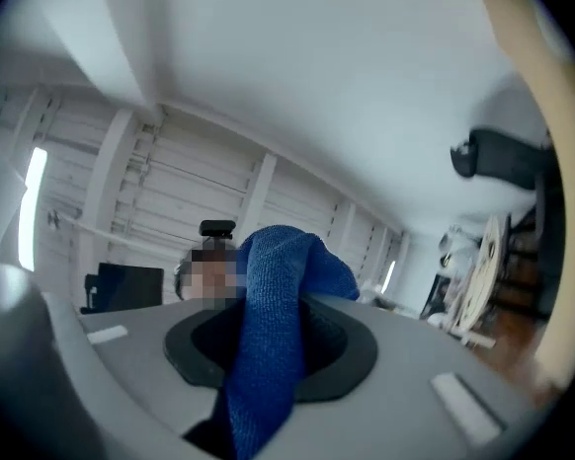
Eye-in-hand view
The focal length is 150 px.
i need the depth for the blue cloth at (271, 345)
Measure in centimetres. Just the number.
6.5
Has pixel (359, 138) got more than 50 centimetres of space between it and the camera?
Yes.
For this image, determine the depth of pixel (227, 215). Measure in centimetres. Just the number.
170.3
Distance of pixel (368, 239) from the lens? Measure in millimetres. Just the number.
2975
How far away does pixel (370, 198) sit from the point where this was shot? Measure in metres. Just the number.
2.191
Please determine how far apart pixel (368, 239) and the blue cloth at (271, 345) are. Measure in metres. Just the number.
3.378
